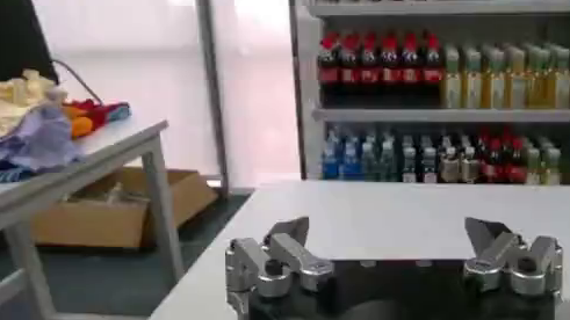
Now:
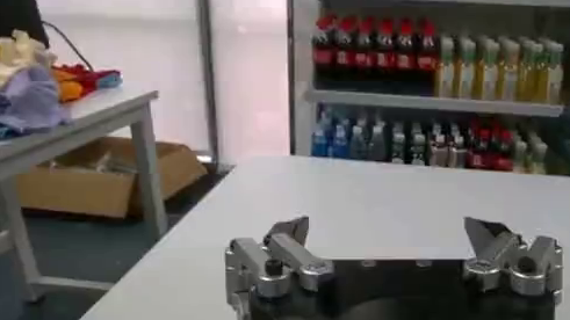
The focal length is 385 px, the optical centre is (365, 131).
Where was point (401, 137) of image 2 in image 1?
[411, 151]
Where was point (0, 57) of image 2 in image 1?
[13, 98]
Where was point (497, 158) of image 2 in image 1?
[510, 167]
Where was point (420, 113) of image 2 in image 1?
[430, 126]
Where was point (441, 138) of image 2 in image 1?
[452, 150]
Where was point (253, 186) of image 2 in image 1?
[271, 215]
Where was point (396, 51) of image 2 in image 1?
[401, 66]
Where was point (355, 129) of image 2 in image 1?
[365, 146]
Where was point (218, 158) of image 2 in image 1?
[228, 182]
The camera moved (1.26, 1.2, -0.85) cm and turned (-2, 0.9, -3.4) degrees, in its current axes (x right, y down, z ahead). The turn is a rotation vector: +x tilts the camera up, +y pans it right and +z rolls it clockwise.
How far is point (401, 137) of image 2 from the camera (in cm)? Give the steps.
Same point in image 1: (411, 151)
Lens distortion: small
With the camera's turn undone = (411, 151) rotated by (2, -0.9, 3.4) degrees = (404, 140)
Disparity in x = 404 - 401 = 3 px, too small to triangulate
Estimated depth ≈ 139.5 cm
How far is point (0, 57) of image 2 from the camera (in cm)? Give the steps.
Same point in image 1: (13, 98)
Lens distortion: small
With the camera's turn undone = (13, 98) rotated by (2, -0.9, 3.4) degrees = (3, 62)
Disparity in y = 62 - 57 = 5 px, too small to triangulate
Estimated depth ≈ 79.1 cm
